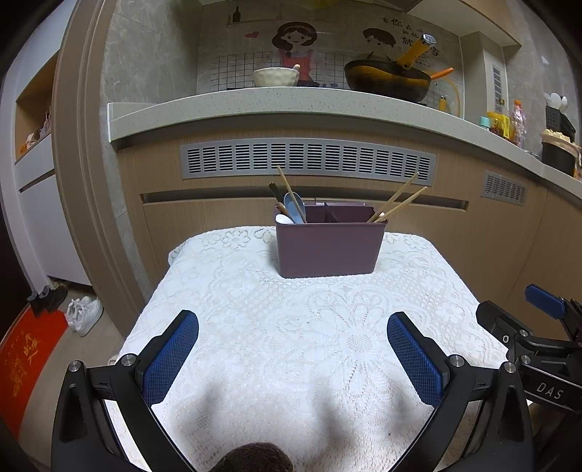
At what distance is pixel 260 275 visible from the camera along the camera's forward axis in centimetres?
38.4

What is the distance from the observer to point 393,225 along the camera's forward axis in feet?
1.660

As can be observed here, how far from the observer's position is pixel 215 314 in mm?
301

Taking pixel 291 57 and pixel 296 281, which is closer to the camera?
pixel 296 281

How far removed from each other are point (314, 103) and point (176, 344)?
0.427 m

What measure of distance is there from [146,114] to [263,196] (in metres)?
0.339

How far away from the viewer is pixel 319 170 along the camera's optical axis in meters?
0.447

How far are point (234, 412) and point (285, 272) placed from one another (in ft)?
0.787

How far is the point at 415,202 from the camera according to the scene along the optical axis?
48.6 centimetres

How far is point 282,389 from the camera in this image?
0.208 m

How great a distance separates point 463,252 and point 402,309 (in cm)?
42.9

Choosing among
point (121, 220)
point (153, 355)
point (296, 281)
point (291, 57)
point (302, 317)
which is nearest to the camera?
point (153, 355)

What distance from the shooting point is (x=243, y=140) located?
415 mm

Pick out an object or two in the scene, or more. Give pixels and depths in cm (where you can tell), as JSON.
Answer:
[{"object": "lone chopstick", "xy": [291, 192], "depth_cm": 36.8}, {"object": "lace-covered counter", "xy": [255, 327]}, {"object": "white spoon", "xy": [284, 219], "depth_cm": 35.1}, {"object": "purple utensil caddy", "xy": [329, 251], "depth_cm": 35.8}]

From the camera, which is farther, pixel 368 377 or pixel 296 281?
pixel 296 281

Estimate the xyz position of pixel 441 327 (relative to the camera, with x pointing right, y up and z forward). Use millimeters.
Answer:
(228, -125, 268)

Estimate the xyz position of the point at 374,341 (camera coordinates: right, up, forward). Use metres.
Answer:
(0.110, -0.127, 0.261)

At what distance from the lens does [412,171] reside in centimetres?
43.9
